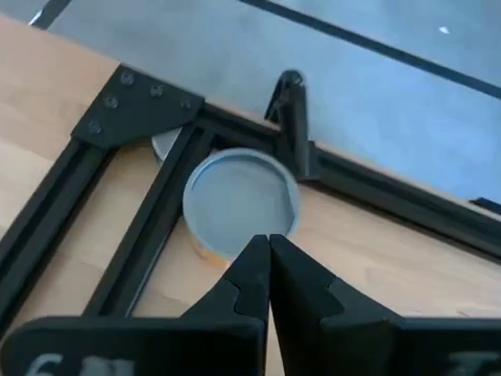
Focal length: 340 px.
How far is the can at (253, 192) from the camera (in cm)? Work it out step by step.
Actual span ~ 6.5 cm
Opposite edges: (186, 222), (292, 175)
Span in pixels = sqrt((292 - 186)**2 + (222 - 175)**2) = 116 px
Distance from the camera = focal length * actual span / span in pixels = 340 * 6.5 / 116 = 19.1 cm
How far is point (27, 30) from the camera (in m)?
0.245
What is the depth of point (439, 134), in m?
1.363
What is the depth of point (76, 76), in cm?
23.5
